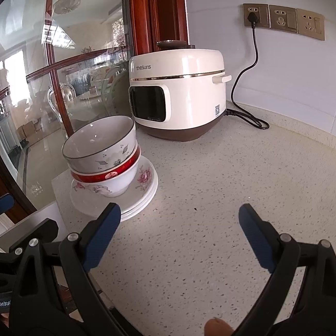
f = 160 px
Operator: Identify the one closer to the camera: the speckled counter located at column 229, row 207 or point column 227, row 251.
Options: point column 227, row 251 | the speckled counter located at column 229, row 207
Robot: point column 227, row 251
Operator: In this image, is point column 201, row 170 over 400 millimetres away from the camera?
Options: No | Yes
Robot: No
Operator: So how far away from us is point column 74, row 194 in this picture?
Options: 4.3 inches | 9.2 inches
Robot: 9.2 inches
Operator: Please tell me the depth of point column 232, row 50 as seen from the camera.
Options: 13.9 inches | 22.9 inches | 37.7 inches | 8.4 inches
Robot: 13.9 inches
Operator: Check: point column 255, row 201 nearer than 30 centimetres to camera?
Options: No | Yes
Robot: Yes
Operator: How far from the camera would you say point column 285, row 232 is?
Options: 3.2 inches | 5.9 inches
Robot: 5.9 inches
